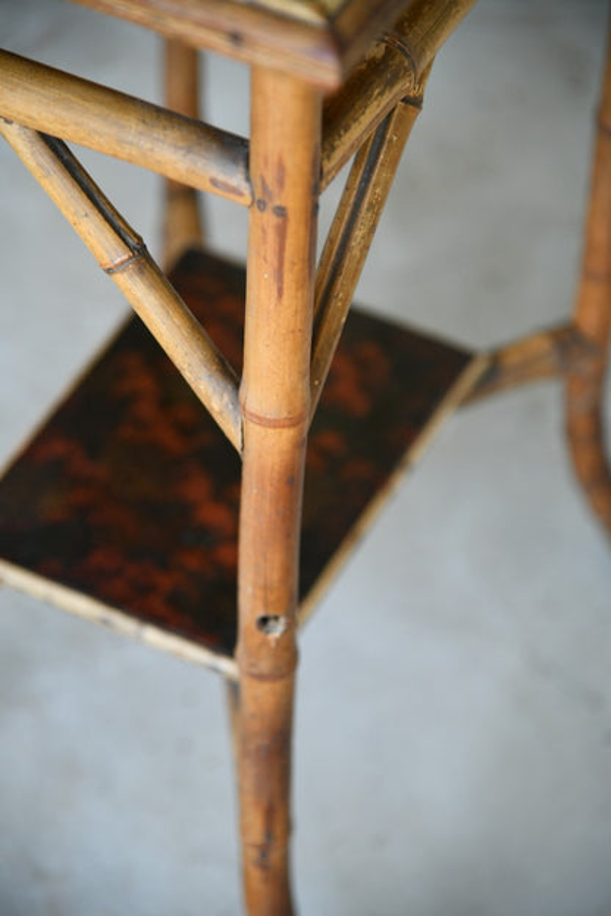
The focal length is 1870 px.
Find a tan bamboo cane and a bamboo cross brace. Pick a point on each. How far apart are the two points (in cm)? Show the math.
Tan bamboo cane: at (272, 467), depth ≈ 89.4 cm
Bamboo cross brace: at (354, 234), depth ≈ 87.9 cm
Gap in the image plane ≈ 11.7 cm
Depth gap = 89.4 - 87.9 = 1.5 cm
Straight-line distance = sqrt(gap in the image plane^2 + depth gap^2) = sqrt(11.7^2 + 1.5^2) = 11.8 cm
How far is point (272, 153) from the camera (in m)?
0.775
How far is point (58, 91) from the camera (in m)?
0.827
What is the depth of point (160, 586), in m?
1.101
